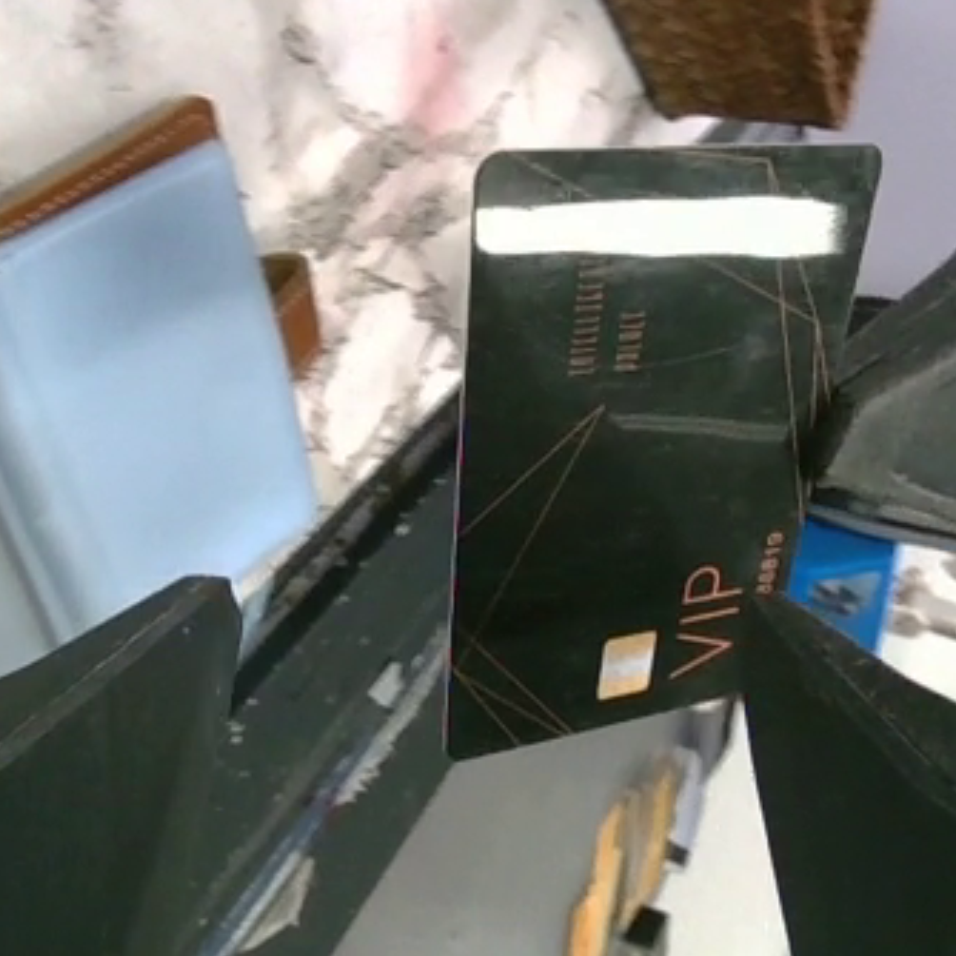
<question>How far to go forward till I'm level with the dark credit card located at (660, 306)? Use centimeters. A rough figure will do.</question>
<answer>2 centimeters more.</answer>
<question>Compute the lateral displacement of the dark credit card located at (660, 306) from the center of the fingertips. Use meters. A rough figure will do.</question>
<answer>From here, 0.02 meters to the right.</answer>
